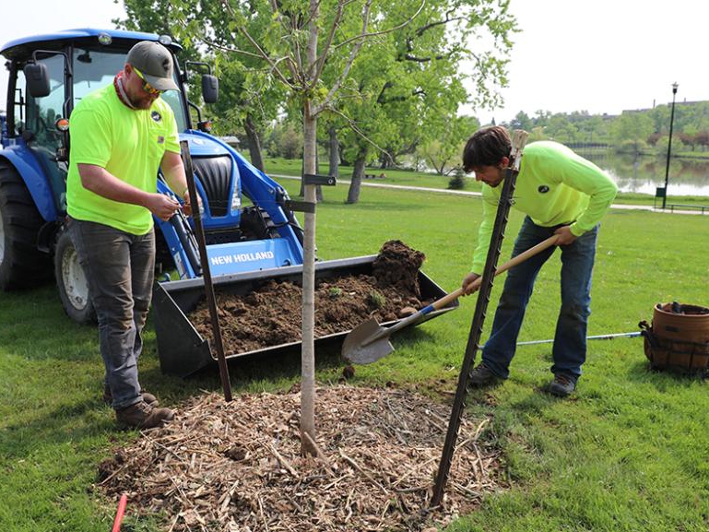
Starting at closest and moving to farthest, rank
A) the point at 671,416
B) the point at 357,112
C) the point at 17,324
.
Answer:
the point at 671,416, the point at 17,324, the point at 357,112

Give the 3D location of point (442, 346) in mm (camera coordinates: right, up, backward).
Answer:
(709, -652, -5150)

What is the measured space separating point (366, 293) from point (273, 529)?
2.52 m

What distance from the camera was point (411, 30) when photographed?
71.9 feet

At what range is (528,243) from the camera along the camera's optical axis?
4.33 metres

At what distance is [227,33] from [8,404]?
60.8 feet

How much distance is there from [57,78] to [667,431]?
563 cm

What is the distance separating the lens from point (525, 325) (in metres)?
5.91

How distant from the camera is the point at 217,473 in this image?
9.93 ft

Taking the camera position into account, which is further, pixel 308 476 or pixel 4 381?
pixel 4 381

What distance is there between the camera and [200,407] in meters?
3.73

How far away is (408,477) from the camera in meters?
3.09

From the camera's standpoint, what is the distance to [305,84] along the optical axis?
2.72m

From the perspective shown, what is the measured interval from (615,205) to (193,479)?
25.1 metres

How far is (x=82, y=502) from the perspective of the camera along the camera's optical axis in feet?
9.45

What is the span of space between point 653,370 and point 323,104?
3.35m

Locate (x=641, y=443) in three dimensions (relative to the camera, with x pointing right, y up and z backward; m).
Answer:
(1.61, -1.00, -3.63)

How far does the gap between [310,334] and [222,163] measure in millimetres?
3097

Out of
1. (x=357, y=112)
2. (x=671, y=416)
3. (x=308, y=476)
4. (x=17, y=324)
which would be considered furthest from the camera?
(x=357, y=112)

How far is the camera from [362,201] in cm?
2473

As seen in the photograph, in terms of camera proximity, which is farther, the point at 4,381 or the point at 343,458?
the point at 4,381

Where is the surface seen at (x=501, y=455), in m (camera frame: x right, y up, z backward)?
(0.79, -1.02, -3.43)

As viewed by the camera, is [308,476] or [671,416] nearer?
[308,476]
